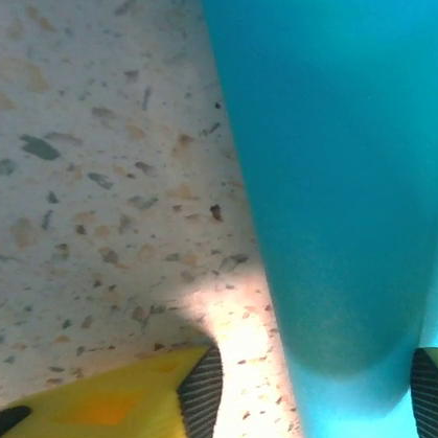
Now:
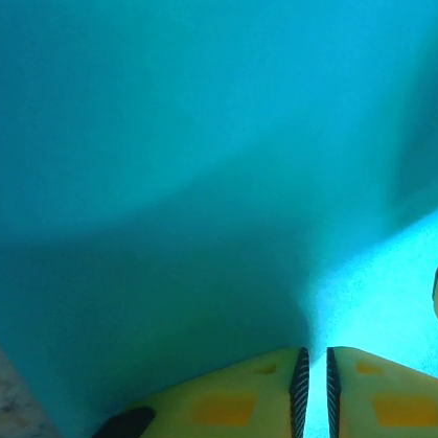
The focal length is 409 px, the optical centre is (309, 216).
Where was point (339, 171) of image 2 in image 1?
out of view
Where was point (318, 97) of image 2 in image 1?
out of view
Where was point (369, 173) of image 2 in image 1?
out of view
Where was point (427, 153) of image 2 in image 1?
out of view
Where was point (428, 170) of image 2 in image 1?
out of view
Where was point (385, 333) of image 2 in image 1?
out of view
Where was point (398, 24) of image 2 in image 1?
out of view
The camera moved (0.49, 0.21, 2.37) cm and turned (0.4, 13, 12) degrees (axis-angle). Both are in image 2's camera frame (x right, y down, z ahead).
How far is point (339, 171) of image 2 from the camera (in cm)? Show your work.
Match in image 1: out of view, so can't triangulate
Estimated depth: about 8.0 cm
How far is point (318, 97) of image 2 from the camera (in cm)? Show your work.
Match in image 1: out of view, so can't triangulate
Estimated depth: about 7.1 cm
